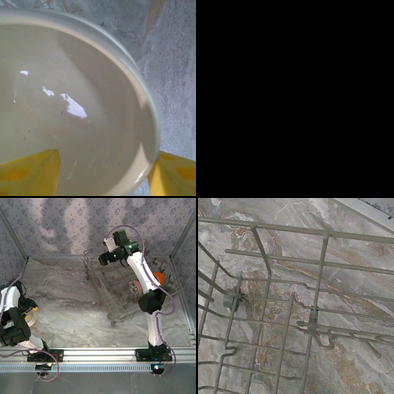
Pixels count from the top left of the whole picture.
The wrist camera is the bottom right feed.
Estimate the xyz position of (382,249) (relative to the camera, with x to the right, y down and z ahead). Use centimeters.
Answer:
(13.0, -7.0, 36.7)

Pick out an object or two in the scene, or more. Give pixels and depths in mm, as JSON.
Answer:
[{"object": "rack", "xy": [276, 331], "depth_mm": 341}]

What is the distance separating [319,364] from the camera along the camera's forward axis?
328 mm

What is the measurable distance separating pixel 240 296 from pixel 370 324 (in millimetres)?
181

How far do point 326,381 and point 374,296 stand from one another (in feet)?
0.441

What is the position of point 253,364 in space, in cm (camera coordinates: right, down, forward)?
(-5.8, 9.4, 32.9)

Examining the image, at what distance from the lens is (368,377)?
32.1 cm

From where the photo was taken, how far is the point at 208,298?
258mm

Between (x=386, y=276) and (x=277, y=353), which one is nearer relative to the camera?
(x=277, y=353)

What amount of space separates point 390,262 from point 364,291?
0.060 m

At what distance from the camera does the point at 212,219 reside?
0.199 metres

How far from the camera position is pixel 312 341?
0.337 m

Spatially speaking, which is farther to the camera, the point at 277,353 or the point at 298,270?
the point at 298,270

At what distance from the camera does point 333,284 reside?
14.00 inches

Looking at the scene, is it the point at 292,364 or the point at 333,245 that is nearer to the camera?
the point at 292,364

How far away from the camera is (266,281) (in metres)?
0.355

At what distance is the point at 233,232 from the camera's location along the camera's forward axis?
15.12 inches

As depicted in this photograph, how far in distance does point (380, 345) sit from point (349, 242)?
157mm
